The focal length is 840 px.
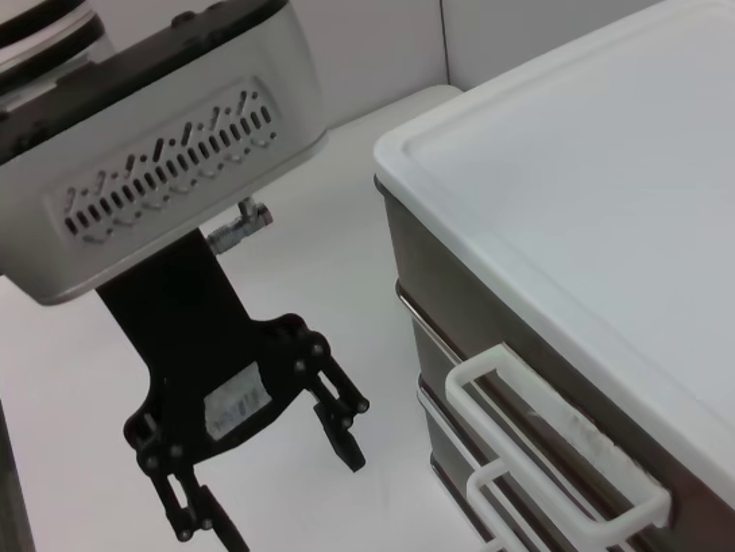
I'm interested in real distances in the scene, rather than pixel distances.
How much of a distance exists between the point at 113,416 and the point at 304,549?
21.6cm

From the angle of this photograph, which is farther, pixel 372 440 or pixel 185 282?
pixel 372 440

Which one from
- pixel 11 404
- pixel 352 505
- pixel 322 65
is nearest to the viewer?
pixel 352 505

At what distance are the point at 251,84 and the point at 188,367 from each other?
13.1 cm

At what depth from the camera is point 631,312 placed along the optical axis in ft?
1.008

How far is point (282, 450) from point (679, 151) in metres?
0.367

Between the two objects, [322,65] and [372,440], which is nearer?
[372,440]

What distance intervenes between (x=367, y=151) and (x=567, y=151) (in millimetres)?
495

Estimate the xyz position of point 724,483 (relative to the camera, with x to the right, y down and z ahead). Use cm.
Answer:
(10.5, 6.1, 25.3)

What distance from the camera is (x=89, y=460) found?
653 mm

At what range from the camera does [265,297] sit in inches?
29.20

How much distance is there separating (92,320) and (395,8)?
1.428 ft

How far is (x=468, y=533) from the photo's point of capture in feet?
1.808

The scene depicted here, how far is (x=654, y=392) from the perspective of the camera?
279mm

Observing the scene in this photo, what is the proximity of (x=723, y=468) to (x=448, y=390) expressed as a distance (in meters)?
0.129

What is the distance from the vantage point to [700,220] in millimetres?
336

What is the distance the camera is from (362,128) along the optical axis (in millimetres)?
897

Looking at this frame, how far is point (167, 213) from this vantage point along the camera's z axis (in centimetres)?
23.6

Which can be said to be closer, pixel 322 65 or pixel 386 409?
pixel 386 409

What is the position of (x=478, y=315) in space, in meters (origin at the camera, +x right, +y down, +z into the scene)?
(0.049, 0.017, 0.374)

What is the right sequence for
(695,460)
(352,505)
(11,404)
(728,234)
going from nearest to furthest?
(695,460) → (728,234) → (352,505) → (11,404)

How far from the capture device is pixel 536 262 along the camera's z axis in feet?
1.095

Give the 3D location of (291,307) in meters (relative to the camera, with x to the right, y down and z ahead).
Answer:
(-0.066, 0.027, 0.729)
